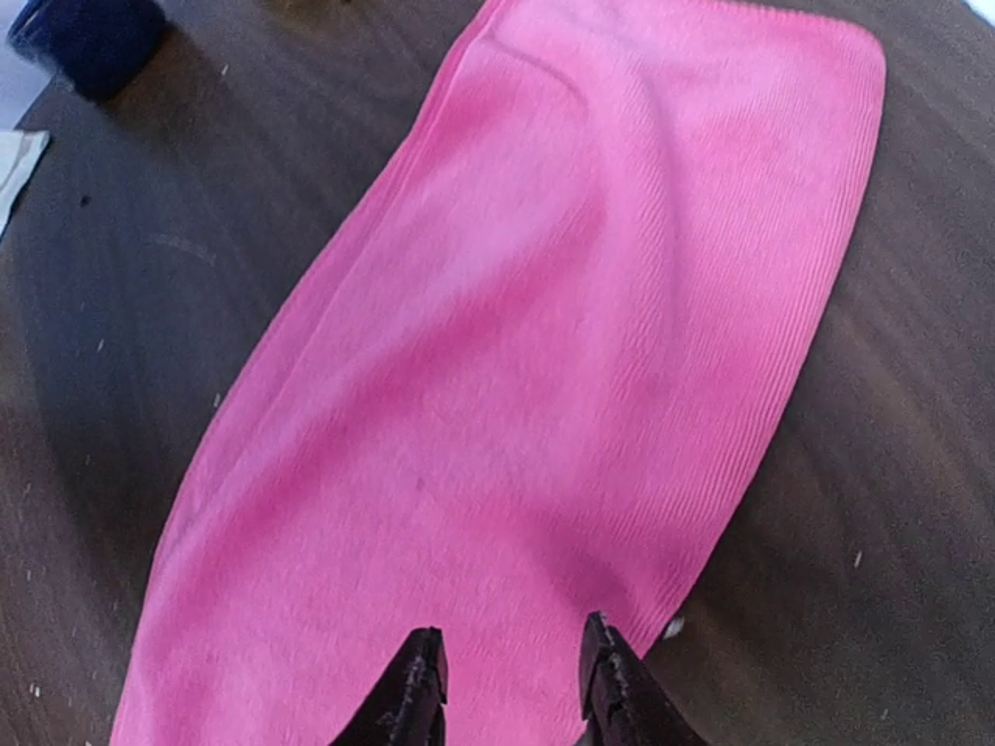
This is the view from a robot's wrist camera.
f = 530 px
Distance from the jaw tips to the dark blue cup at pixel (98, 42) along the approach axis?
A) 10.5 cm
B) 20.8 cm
B
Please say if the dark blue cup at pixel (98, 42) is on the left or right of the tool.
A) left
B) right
A
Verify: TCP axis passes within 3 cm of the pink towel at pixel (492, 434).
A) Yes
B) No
A
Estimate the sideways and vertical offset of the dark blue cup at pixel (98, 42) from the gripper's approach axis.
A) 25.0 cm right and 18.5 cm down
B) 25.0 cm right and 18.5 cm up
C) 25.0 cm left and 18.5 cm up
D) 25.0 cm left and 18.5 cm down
C
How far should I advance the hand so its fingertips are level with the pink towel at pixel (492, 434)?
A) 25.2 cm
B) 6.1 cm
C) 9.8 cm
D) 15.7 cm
B
